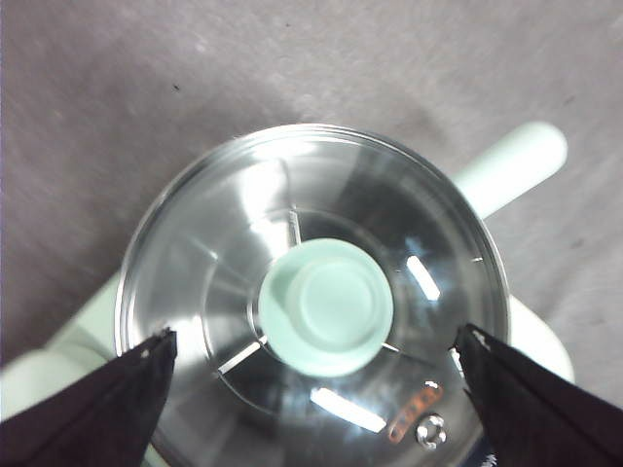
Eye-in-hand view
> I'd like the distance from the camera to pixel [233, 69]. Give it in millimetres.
348
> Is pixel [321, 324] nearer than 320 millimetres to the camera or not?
Yes
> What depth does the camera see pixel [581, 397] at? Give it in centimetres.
8.2
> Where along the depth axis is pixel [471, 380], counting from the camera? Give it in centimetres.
11.2
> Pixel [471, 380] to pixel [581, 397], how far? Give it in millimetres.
32
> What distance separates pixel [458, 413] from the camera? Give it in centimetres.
18.1
